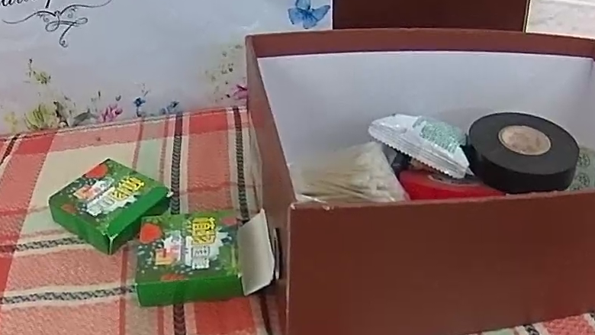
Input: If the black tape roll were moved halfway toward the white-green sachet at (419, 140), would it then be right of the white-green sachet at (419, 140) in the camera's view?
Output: yes
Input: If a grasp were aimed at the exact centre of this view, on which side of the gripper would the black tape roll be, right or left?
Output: right
